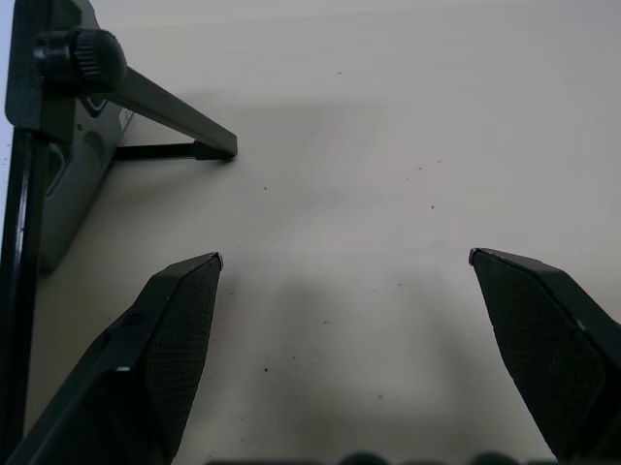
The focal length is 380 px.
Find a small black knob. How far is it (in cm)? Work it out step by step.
Position in the image: (79, 62)
Edges: (79, 30), (81, 92)
Size in the image = √((81 - 79)² + (92 - 30)²) = 62 px
Real size ≈ 1.3 cm
Depth = focal length · real size / size in the image = 380 · 1.3 / 62 = 8.0 cm
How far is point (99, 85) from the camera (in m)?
0.085
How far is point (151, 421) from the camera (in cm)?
6.3
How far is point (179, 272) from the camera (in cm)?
8.1
